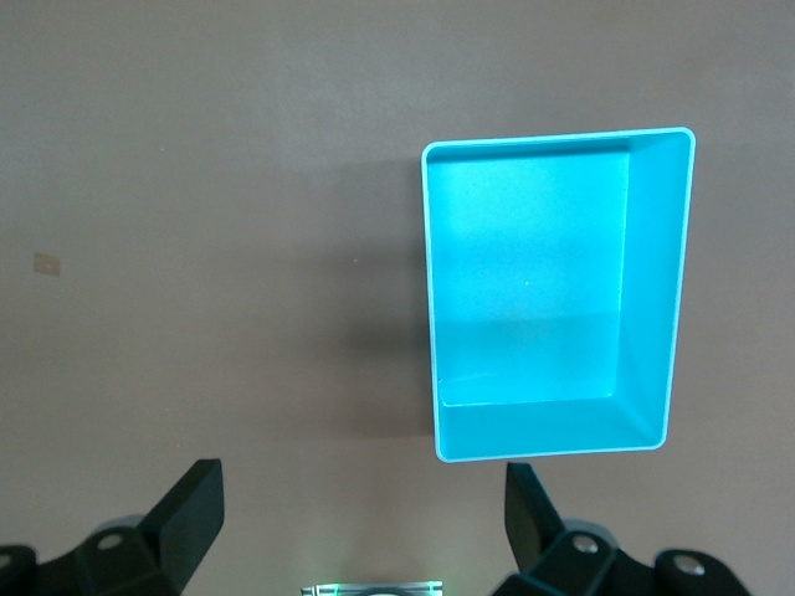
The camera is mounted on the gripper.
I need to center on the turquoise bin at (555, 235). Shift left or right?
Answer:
Right.
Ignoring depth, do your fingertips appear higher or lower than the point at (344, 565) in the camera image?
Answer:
Higher.
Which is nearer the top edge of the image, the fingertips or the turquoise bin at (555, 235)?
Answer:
The turquoise bin at (555, 235).
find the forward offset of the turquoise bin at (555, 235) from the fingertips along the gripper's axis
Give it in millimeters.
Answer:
385 mm forward.
